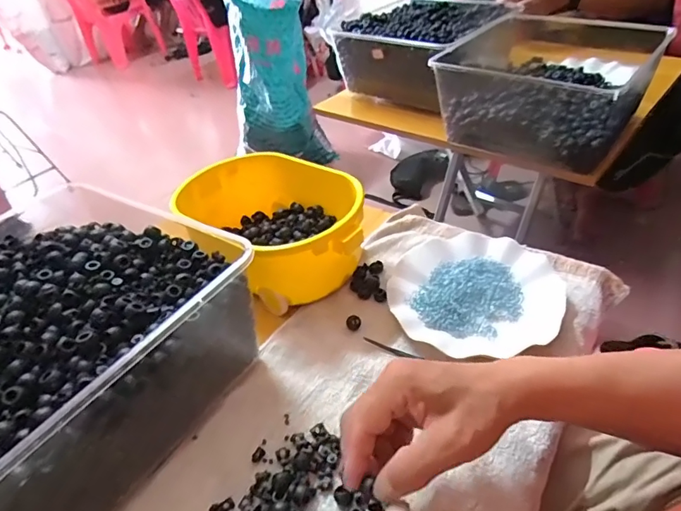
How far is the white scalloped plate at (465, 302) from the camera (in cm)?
53.1
